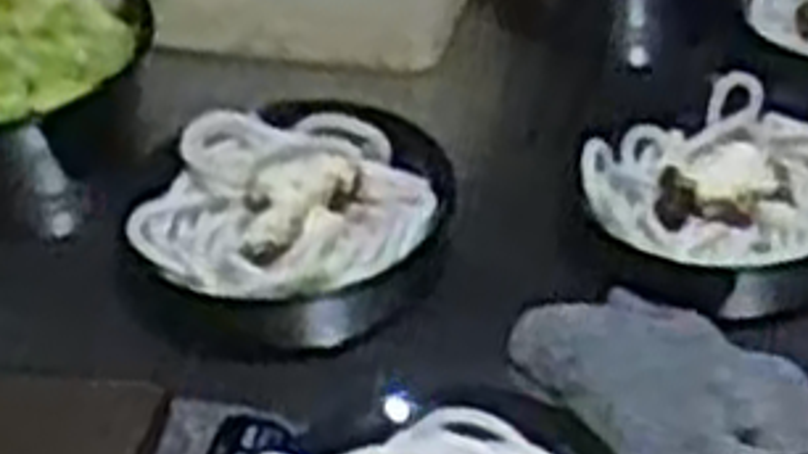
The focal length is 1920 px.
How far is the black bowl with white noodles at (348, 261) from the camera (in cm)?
101.9
